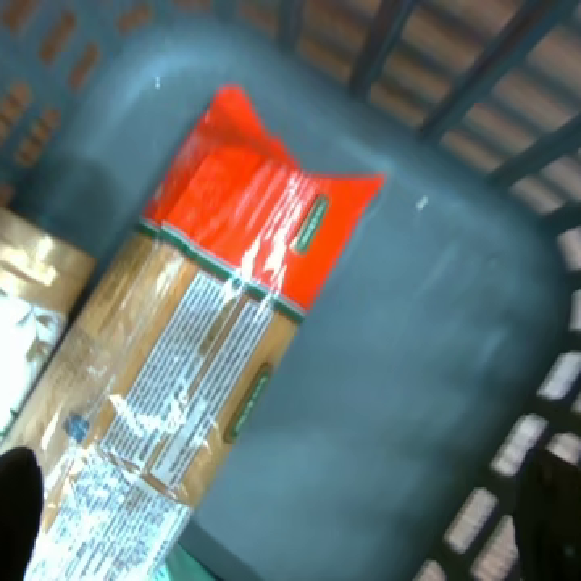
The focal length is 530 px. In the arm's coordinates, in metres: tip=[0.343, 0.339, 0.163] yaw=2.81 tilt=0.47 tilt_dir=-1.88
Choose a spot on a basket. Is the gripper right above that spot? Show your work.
Basket: at (549, 313)
Going straight down, the gripper lands at: (270, 385)
Error right in the picture ≈ 0.120 m
Error up in the picture ≈ 0.027 m
Picture right, in the arm's axes = (cos(yaw), sin(yaw)) = (cos(2.81), sin(2.81)) = (-0.946, 0.326)
Picture up, in the arm's axes = (-sin(yaw), cos(yaw)) = (-0.326, -0.946)
Move = error right × picture right + error up × picture up = 0.120 × (-0.946, 0.326) + 0.027 × (-0.326, -0.946) = (-0.122, 0.014) m
Goal = tip + move = (0.343, 0.339) + (-0.122, 0.014) = (0.221, 0.353) m
Length of the move = √((-0.122)² + 0.014²) = 0.123 m
Lined up (within 0.02 m)? 0.123 ≥ 0.02, so no
